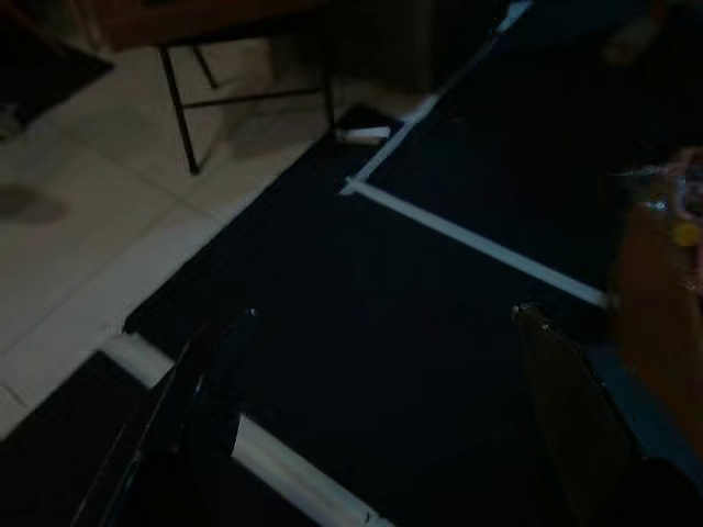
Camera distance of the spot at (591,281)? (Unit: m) About 0.864 metres from the camera.
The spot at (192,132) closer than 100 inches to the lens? yep
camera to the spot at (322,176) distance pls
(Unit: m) The depth is 1.116 metres.
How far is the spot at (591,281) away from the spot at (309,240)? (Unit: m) approx 0.585 metres
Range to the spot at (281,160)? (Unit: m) Roughly 1.173 metres from the viewpoint.
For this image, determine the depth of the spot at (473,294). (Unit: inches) 34.5 inches from the camera.
